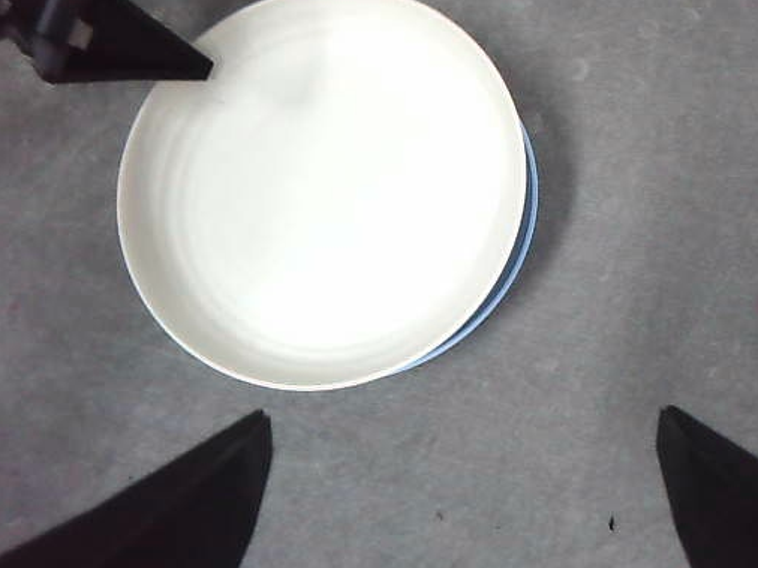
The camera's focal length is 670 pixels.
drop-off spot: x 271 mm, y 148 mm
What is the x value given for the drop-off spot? 271 mm
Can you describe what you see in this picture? A white plate sits on top of a blue one on a grey surface, with a dark pointed object reaching over the plate's upper left edge and dark gripper fingers in the lower corners.
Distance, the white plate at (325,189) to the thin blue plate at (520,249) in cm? Approx. 11.3 centimetres
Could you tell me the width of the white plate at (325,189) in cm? Approx. 21.2 centimetres
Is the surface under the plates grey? Yes, it's grey.
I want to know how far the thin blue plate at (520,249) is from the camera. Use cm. Approx. 34.6 centimetres
